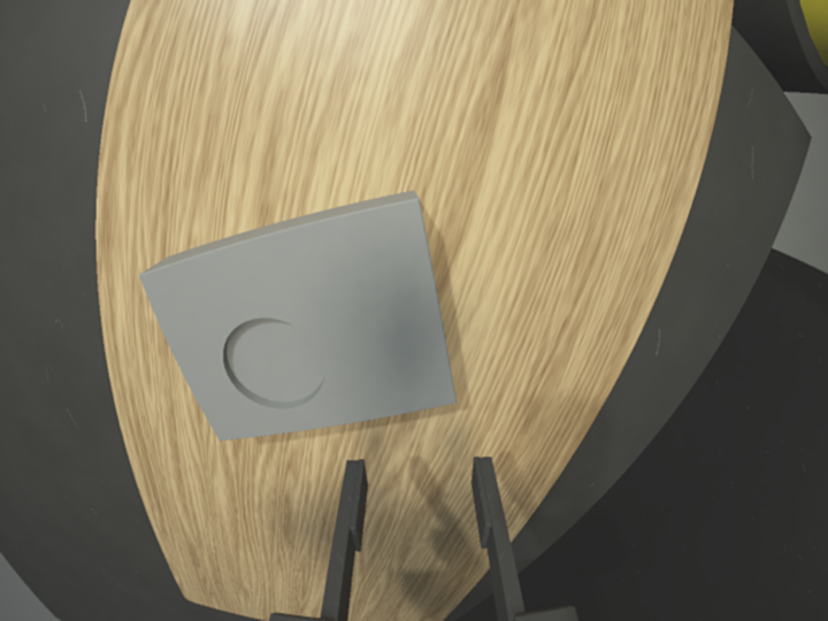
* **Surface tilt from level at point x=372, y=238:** 0°
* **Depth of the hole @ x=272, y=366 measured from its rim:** 0.4 centimetres
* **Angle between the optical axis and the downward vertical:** 24°
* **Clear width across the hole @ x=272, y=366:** 3.8 centimetres
